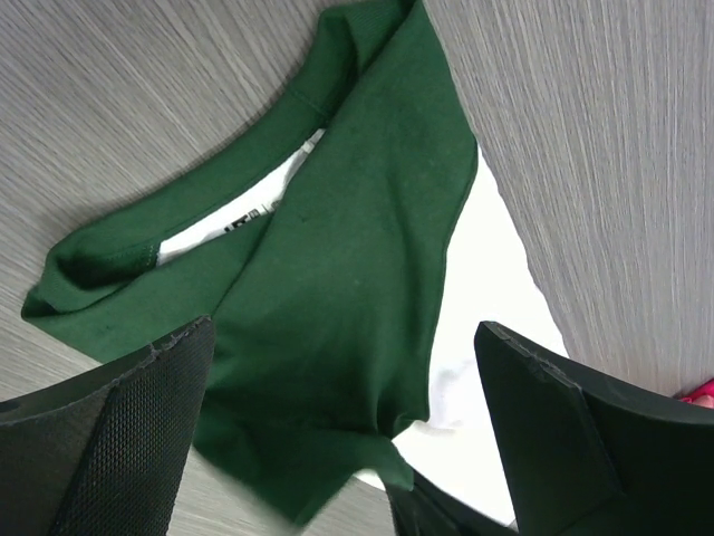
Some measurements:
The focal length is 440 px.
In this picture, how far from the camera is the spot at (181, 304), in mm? That's 235 mm.
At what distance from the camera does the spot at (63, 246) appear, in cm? The depth is 18.9 cm.
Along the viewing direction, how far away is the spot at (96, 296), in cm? 20.1 cm or so.
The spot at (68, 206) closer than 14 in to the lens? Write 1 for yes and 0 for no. 1
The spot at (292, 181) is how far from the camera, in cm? Maybe 21.8 cm.
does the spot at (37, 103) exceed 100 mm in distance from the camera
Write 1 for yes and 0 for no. 1
